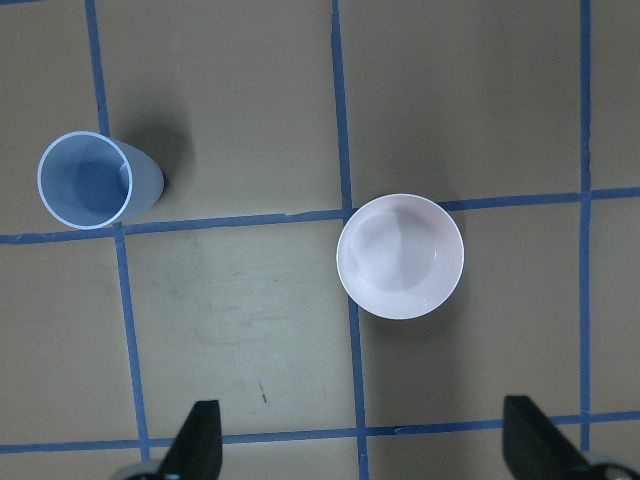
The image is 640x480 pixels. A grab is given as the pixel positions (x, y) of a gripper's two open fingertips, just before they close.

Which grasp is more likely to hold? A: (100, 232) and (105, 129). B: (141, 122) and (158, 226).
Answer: A

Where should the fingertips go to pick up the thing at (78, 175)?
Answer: [[98, 128], [103, 232]]

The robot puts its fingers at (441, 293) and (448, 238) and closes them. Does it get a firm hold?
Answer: No

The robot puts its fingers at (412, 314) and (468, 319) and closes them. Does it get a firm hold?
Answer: No

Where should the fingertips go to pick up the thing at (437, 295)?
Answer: [[417, 268], [473, 263]]

